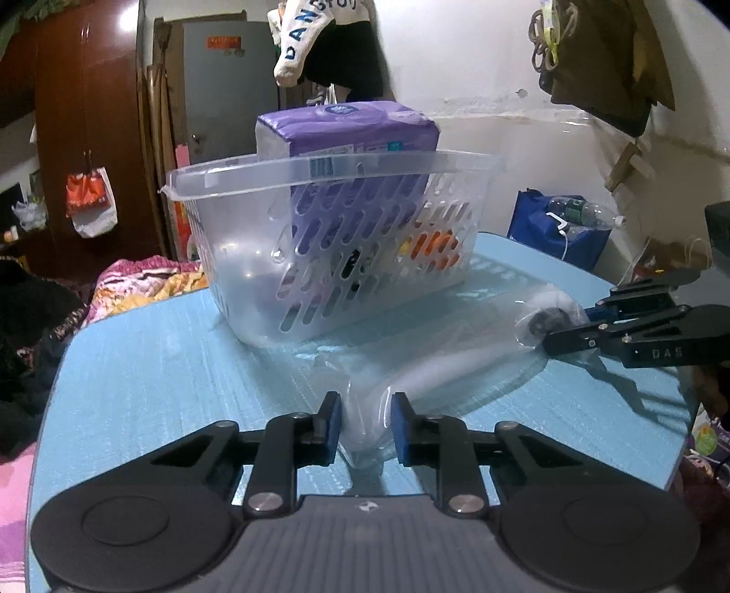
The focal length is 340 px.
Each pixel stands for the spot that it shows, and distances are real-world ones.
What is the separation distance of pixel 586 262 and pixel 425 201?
0.64 metres

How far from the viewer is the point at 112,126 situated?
4.711ft

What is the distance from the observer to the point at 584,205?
0.65m

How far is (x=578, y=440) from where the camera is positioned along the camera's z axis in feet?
0.53

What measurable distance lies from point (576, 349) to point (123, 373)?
13.20 inches

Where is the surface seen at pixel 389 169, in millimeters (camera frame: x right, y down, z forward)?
(16, -99, 200)

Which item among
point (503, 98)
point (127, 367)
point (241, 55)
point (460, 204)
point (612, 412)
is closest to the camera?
point (612, 412)

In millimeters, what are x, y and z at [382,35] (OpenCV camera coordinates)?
(72, -1239, 1068)

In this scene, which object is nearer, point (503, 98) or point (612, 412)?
point (612, 412)

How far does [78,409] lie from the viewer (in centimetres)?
17.5

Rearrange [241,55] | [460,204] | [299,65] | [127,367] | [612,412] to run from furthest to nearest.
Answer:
[241,55] → [299,65] → [460,204] → [127,367] → [612,412]

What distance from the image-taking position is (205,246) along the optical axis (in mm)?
210

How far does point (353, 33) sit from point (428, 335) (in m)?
1.45

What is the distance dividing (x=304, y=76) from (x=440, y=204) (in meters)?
1.18

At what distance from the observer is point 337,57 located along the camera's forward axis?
101.9cm

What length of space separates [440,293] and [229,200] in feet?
0.69

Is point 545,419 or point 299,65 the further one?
point 299,65

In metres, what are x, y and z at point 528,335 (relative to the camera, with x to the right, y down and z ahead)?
(0.118, 0.008, 0.227)

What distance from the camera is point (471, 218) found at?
29.9cm

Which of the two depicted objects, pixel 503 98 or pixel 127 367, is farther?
pixel 503 98

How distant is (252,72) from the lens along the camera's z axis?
198.9 cm

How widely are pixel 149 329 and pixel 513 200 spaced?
3.216ft

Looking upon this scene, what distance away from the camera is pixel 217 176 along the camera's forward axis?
6.00 inches
